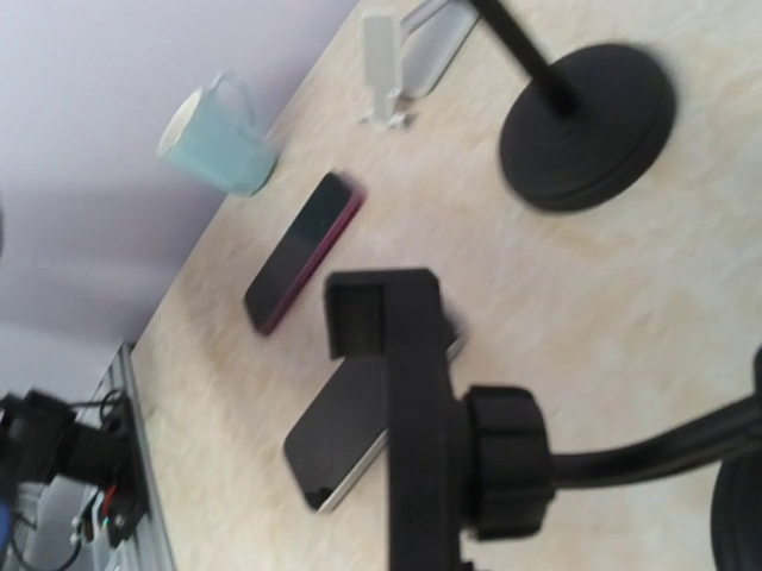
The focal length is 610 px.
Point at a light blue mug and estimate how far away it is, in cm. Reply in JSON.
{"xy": [216, 143], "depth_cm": 60.4}
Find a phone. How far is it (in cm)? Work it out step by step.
Position in the image: (335, 202)
Endpoints: (252, 321), (348, 182)
Size in the image = sqrt((348 - 252)**2 + (321 - 182)**2) = 169 px
Physical size ~ 14.6 cm
Depth = focal length * physical size / size in the image = 610 * 14.6 / 169 = 52.7 cm
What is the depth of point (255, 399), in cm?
47.9
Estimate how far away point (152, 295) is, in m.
0.797
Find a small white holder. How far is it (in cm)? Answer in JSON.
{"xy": [395, 71], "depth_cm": 47.0}
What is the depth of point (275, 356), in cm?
48.4
